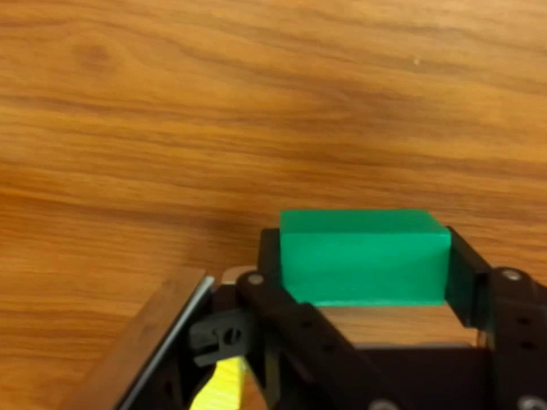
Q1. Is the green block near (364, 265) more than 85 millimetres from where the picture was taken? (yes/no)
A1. Yes

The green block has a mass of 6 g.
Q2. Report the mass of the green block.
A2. The green block has a mass of 6 g.

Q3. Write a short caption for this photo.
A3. Gripper holding a green block

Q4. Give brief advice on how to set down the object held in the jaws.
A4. Lower it gently, then open the jaws

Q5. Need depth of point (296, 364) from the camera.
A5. Roughly 85 millimetres

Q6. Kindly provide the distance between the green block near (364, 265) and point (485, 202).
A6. Roughly 89 millimetres

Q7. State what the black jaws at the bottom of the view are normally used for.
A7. Gripping and moving objects

